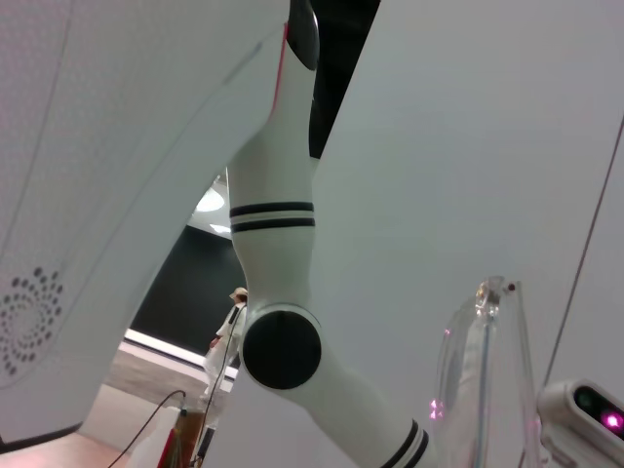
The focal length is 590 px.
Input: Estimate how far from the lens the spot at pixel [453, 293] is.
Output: 77 cm from the camera.
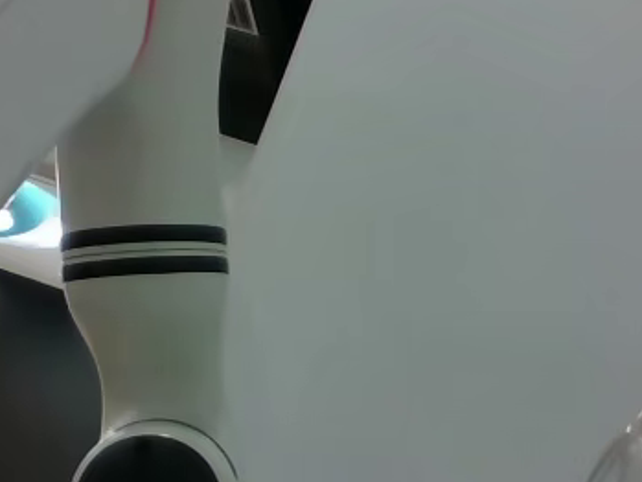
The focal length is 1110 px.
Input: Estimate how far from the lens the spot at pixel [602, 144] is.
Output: 81 cm from the camera.
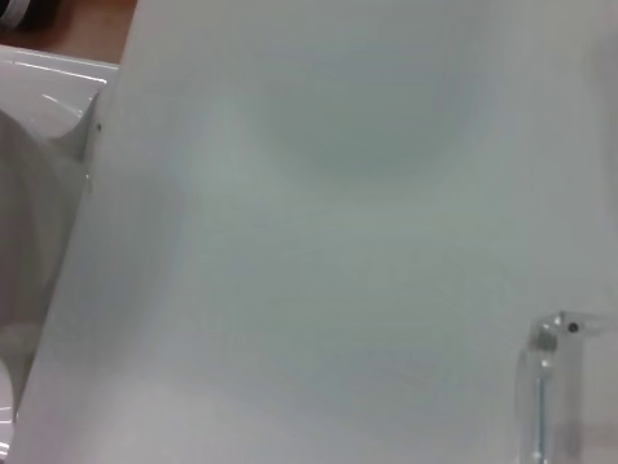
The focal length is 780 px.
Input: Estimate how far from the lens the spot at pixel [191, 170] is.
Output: 23 cm from the camera.
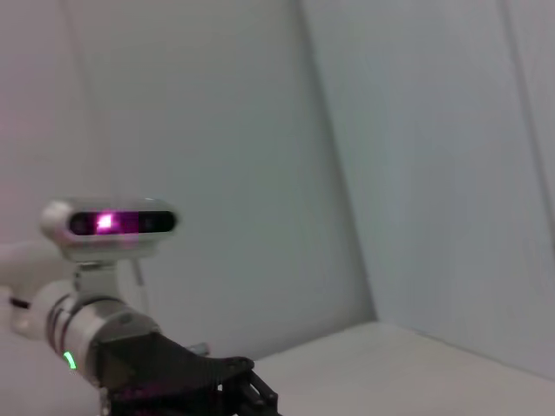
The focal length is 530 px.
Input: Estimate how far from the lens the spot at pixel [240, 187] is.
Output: 82 cm from the camera.
